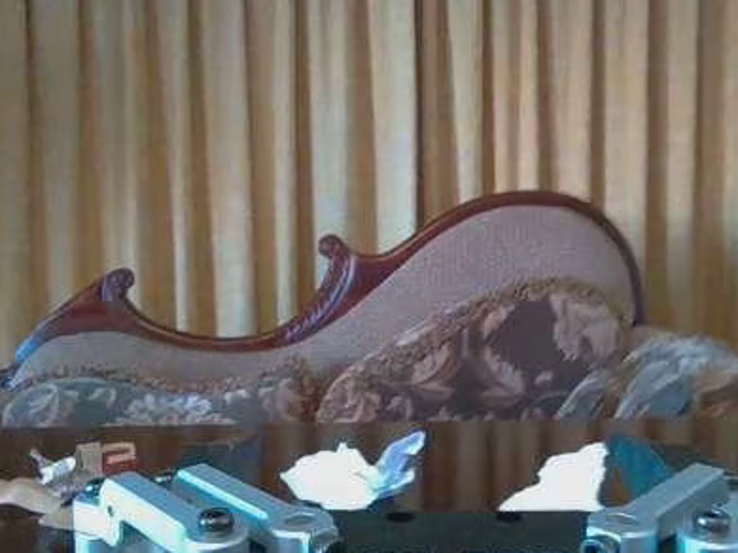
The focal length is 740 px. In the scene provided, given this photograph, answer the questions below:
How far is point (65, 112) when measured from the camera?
2.469m

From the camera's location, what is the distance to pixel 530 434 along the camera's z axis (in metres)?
0.698

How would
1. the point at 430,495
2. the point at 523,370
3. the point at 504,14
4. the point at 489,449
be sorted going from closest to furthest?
the point at 430,495, the point at 489,449, the point at 523,370, the point at 504,14

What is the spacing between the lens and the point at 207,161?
97.23 inches

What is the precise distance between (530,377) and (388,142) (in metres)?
1.069

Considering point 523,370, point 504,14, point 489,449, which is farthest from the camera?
point 504,14

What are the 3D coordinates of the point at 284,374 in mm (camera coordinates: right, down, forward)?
(-198, 232, 1776)

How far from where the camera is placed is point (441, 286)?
6.172 feet

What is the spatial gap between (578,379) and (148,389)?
990 mm

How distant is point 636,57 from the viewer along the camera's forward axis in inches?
95.78

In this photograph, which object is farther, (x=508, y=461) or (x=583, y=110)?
(x=583, y=110)

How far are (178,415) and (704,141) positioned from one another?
1.905m

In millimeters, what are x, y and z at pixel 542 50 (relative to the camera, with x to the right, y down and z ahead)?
(580, -757, 2446)

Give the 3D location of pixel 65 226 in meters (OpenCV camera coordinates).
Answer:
(-1.007, -0.168, 2.501)

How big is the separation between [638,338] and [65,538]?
4.917ft

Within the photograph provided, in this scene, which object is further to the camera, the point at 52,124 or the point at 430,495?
the point at 52,124

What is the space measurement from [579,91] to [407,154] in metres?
0.626

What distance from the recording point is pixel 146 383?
177.3 cm

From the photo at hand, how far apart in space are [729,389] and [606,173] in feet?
4.483

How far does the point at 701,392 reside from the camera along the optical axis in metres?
1.284

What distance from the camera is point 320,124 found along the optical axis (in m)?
2.446

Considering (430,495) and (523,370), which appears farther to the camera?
(523,370)

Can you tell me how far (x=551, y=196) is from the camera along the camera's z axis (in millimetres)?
1924
